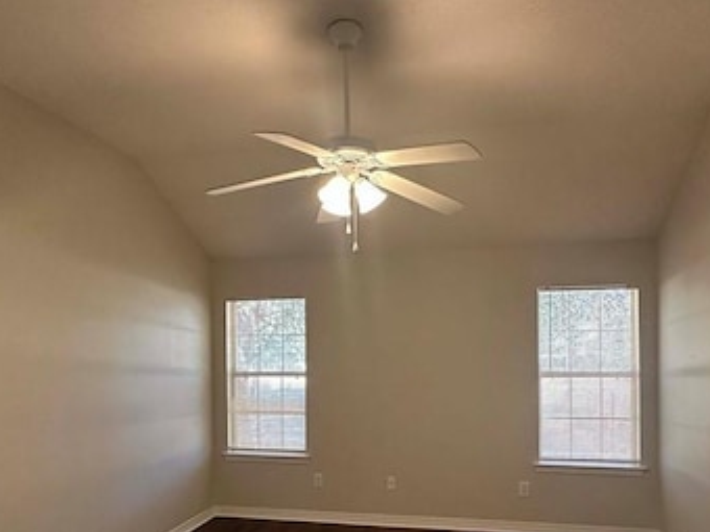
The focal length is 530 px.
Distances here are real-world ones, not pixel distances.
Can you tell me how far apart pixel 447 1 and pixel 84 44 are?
1627 mm

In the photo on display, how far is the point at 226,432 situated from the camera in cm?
497

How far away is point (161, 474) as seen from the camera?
4.06 m

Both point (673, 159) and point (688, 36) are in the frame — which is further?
point (673, 159)

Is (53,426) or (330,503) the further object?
(330,503)

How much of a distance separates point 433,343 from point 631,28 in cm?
288

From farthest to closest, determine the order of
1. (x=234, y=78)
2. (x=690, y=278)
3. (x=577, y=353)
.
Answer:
1. (x=577, y=353)
2. (x=690, y=278)
3. (x=234, y=78)

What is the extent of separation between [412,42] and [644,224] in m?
2.76

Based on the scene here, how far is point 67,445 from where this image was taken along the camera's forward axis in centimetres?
313

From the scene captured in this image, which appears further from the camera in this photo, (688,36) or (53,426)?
(53,426)

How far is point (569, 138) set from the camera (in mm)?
3495

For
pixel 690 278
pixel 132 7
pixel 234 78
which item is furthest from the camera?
pixel 690 278

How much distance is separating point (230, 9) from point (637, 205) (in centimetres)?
322

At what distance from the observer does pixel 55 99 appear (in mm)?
3144

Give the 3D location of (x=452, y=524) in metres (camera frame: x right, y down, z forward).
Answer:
(0.87, 2.32, 4.33)

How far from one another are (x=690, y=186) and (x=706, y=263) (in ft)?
2.04

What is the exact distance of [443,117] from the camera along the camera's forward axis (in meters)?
3.26

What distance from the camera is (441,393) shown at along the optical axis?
15.0 feet

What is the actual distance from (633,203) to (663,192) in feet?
0.66

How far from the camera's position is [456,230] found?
14.8 ft

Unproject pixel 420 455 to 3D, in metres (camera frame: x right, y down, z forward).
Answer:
(0.60, 1.75, 4.51)

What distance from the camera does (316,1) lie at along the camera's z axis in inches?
88.9

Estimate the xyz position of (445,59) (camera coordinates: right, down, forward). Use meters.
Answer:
(0.44, -0.95, 2.68)
